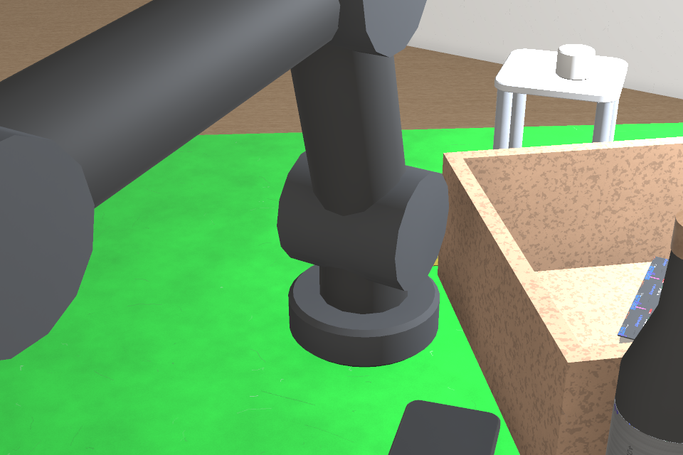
distance from camera to the cylinder at pixel (575, 62)?
Options: 507mm | 955mm
Answer: 955mm
Estimate depth: point (646, 94).
Options: 3254mm | 5666mm
Answer: 3254mm
Give the depth of point (269, 145) relative to the camera.
Options: 1143mm | 109mm | 238mm | 522mm
Answer: 1143mm
